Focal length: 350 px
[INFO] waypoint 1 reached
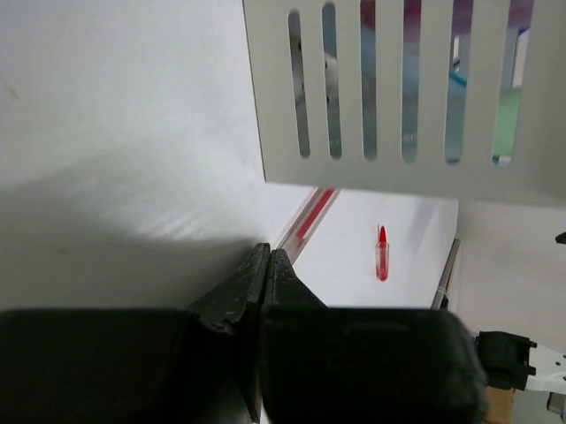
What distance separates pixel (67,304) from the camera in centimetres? around 8.5 centimetres
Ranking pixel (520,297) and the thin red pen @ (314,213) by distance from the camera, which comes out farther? pixel (520,297)
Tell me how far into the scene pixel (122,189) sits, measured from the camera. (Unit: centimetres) around 9.4 centimetres
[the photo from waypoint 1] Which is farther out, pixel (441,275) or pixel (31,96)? pixel (441,275)
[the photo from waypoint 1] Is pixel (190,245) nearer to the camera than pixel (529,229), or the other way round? pixel (190,245)
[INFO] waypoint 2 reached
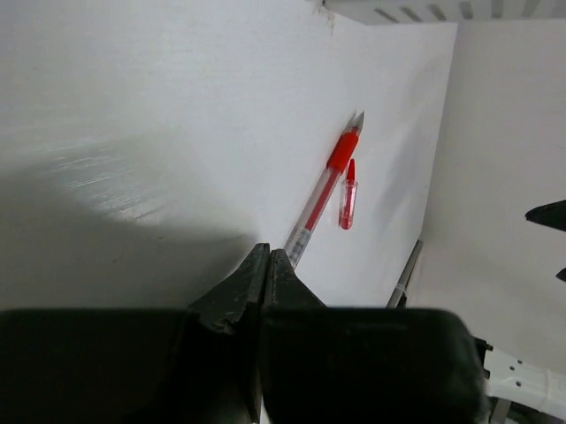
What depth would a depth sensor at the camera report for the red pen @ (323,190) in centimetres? around 20.4 centimetres
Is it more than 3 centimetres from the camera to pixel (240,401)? yes
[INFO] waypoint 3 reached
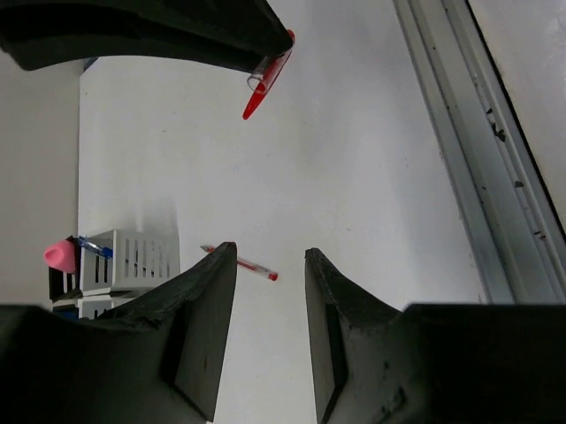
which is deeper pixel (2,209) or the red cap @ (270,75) pixel (2,209)
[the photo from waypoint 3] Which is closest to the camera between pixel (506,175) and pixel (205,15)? pixel (205,15)
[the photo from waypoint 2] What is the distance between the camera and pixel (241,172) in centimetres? around 13.7 centimetres
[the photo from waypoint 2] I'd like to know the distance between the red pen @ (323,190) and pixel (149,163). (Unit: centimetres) around 12.3 centimetres
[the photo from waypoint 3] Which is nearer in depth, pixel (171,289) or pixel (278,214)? pixel (171,289)
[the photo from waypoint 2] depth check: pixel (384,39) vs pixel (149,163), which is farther pixel (384,39)
